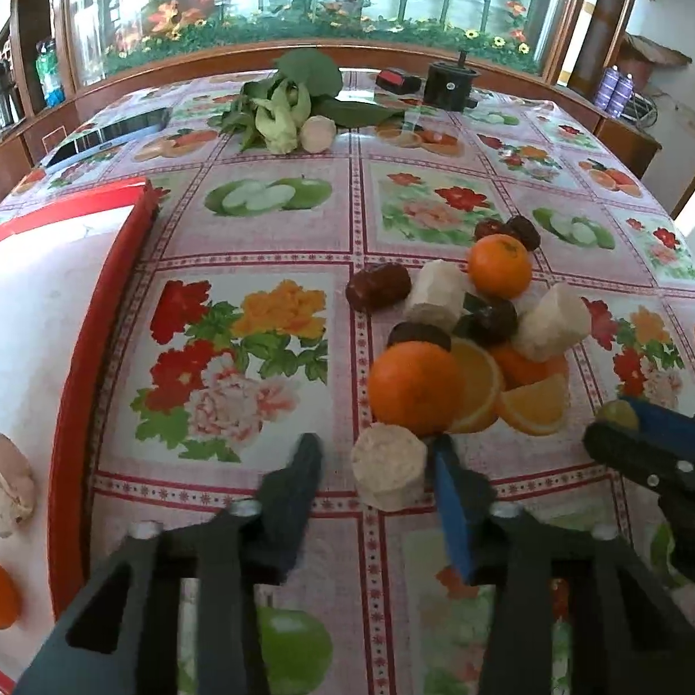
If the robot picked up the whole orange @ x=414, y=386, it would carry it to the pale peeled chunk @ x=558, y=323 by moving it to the right in the frame.
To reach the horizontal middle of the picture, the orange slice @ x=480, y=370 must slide left.
